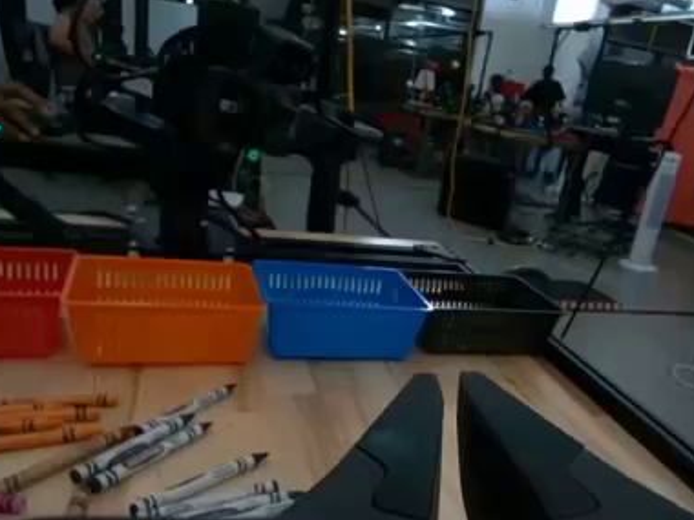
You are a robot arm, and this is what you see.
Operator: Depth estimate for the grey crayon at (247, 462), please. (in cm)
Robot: 37.2
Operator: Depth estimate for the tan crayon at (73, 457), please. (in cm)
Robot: 35.3
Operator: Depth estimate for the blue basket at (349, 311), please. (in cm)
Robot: 51.5
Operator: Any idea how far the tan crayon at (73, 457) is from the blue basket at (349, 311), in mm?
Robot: 239
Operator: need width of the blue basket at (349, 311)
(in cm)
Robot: 14.1
